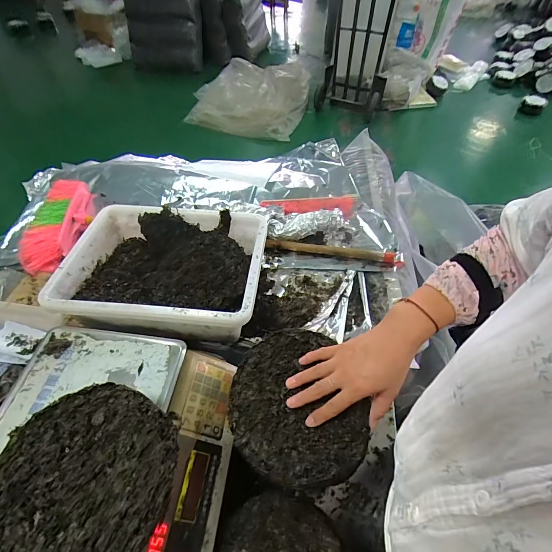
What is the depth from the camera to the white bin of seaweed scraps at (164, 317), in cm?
65.4
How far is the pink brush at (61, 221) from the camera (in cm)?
84.3
